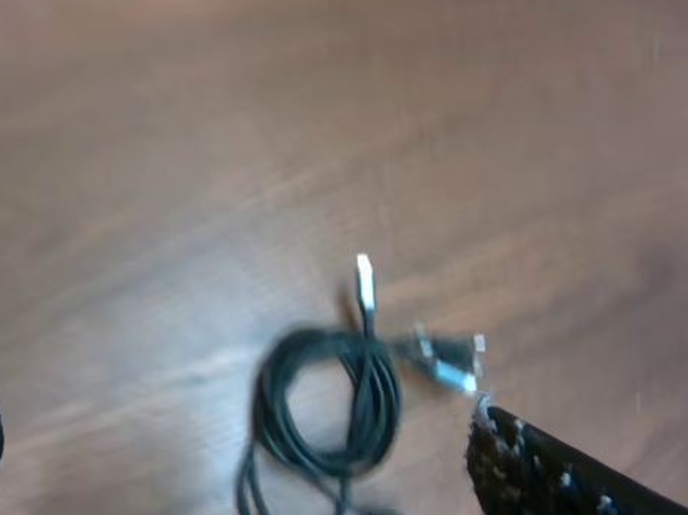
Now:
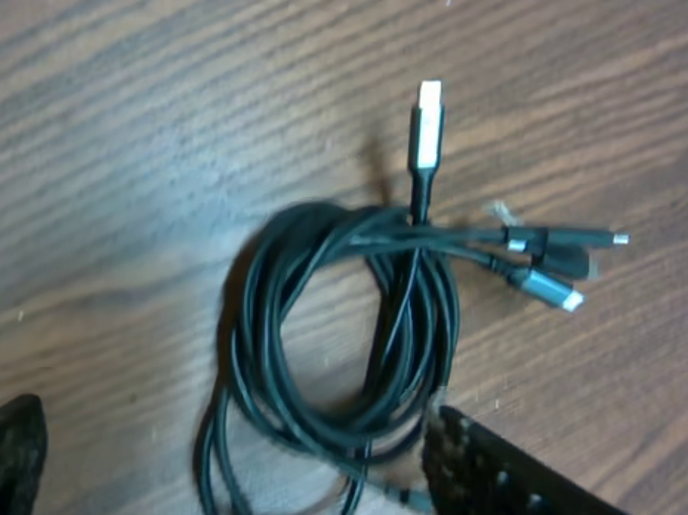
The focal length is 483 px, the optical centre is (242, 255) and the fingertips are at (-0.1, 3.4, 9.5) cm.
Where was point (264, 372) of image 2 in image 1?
[280, 426]
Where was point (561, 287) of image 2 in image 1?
[458, 371]
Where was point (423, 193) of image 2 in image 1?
[369, 322]
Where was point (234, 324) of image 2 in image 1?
[261, 400]
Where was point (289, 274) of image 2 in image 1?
[294, 365]
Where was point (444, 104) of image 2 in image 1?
[375, 269]
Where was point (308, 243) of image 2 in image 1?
[303, 349]
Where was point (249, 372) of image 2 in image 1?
[272, 426]
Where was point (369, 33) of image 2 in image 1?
[335, 228]
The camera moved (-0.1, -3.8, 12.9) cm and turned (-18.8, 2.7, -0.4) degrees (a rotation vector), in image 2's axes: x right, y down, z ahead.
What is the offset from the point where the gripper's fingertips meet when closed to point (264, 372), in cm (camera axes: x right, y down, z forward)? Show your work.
Match in image 1: (280, 426)
Lens distortion: small
With the camera's turn undone = (280, 426) rotated by (18.8, -2.7, 0.4) degrees = (255, 261)
Shift in y = 261 - 372 = -111 px
Pixels from centre = 261 - 255 = 6 px
Depth = (focal length * move down - pixels from centre * move ahead) / shift = (483 * (-3.8) - 6 * 12.9) / (-111) = (-1835.4 - 77.4) / (-111) = -1912.8 / (-111) = 17.2 cm
Right of the camera = (x - centre x) * depth / focal length = (264 - 242) * 17.2 / 483 = 0.8 cm
Down from the camera = (y - centre y) * depth / focal length = (372 - 255) * 17.2 / 483 = 4.2 cm
From the fingertips = (right, down, depth) - fingertips = (0.8, 4.2, 17.2) - (-0.1, 3.4, 9.5) = (0.9, 0.8, 7.7) cm
Between the fingers? no
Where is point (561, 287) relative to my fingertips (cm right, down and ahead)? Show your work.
Match in image 1: (458, 371)
Lens distortion: small
With the camera's turn undone = (458, 371) rotated by (18.8, -2.7, 0.4) degrees = (426, 211)
Shift in x = 426 - 561 = -135 px
Pixels from centre = 426 - 242 = 184 px
Depth = (focal length * move right - pixels from centre * move ahead) / shift = (483 * (-0.1) - 184 * 12.9) / (-135) = (-48.3 - 2373.6) / (-135) = -2421.9 / (-135) = 17.9 cm
Right of the camera: about 12.0 cm
Down from the camera: about 1.2 cm
From the fingertips = (right, down, depth) - fingertips = (12.0, 1.2, 17.9) - (-0.1, 3.4, 9.5) = (12.1, -2.2, 8.4) cm
Between the fingers? no
